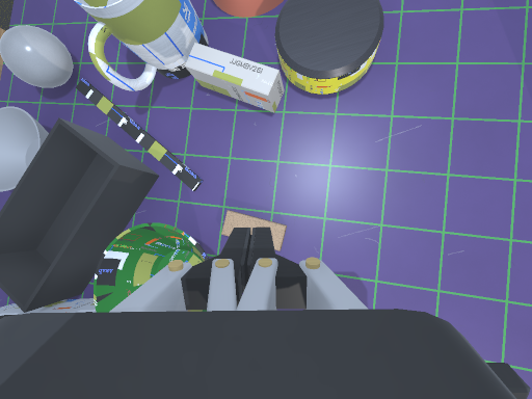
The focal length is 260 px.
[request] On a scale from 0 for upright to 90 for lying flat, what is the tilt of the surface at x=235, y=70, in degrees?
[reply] approx. 90°
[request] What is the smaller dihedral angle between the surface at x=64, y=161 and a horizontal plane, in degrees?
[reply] approx. 90°
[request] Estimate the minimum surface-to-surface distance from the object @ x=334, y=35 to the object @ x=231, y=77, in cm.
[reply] approx. 1 centimeter
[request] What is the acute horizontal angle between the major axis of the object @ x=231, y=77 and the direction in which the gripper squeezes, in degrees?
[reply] approx. 26°
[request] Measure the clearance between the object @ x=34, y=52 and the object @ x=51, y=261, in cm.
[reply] approx. 7 centimeters
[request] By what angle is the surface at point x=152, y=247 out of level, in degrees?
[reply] approx. 58°
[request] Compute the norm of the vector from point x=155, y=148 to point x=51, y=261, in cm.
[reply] approx. 17 centimeters
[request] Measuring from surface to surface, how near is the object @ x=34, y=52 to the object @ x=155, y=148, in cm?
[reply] approx. 1 centimeter
